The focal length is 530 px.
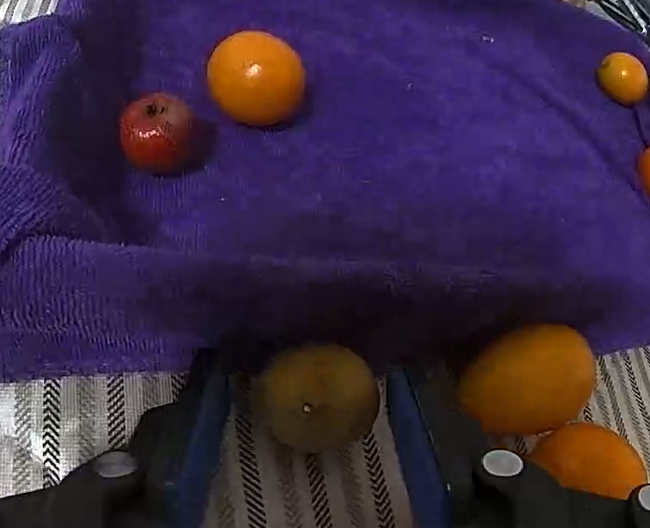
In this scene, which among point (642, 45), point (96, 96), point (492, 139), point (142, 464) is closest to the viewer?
point (142, 464)

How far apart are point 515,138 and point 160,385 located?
179 millimetres

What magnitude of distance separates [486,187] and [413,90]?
0.180 ft

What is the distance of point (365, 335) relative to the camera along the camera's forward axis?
0.12 meters

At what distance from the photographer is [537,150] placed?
218 millimetres

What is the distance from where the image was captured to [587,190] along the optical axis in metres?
0.21

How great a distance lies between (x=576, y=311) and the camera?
13.6 centimetres

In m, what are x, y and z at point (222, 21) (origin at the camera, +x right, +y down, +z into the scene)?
(-0.042, -0.101, 0.200)

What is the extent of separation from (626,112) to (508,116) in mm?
119

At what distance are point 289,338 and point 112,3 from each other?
0.13 metres

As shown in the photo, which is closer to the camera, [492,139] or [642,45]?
[492,139]

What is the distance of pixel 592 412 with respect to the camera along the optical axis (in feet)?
0.51

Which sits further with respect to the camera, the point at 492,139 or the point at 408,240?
the point at 492,139

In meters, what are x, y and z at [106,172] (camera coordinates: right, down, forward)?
(-0.059, -0.024, 0.133)

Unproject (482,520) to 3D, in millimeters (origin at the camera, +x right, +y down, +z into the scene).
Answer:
(24, 39, 70)

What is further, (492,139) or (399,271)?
(492,139)

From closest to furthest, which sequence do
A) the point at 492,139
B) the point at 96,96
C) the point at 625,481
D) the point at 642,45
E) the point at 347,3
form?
the point at 625,481 → the point at 96,96 → the point at 492,139 → the point at 347,3 → the point at 642,45

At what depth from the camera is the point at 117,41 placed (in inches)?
6.15

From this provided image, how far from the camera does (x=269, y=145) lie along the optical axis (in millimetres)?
169

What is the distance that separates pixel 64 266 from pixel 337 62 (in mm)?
155

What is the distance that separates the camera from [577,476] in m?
0.11

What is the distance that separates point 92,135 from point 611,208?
0.21 meters

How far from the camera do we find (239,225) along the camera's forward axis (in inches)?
5.85
